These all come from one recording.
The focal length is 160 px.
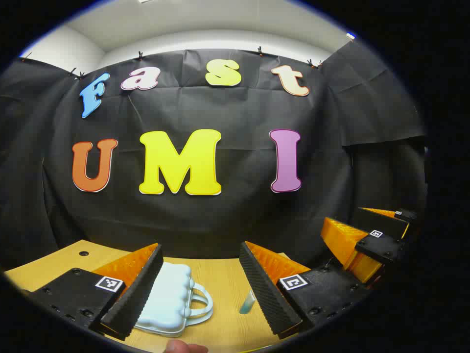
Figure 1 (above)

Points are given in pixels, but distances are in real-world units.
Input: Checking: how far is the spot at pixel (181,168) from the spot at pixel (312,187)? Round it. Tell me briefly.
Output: Looks like 61 centimetres.
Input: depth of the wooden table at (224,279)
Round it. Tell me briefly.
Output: Somewhere near 46 centimetres.
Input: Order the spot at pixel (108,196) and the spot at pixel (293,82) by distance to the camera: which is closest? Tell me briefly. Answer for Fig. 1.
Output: The spot at pixel (108,196) is closest.
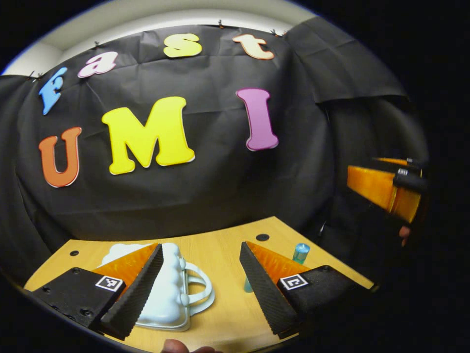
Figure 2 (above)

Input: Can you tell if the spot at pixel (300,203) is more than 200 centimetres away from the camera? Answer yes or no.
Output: No
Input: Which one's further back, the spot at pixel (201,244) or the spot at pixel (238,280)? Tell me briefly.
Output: The spot at pixel (201,244) is further away.
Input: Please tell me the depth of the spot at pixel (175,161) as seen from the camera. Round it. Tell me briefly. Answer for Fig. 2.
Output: The depth is 54 centimetres.
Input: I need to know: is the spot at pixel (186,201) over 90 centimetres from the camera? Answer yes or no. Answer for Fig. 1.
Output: No
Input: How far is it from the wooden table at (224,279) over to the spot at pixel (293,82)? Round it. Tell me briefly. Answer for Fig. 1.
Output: The distance is about 113 centimetres.
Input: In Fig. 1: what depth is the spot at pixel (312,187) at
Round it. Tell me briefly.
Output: Somewhere near 69 centimetres.
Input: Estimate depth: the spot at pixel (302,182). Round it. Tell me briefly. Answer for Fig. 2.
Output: Roughly 70 centimetres.
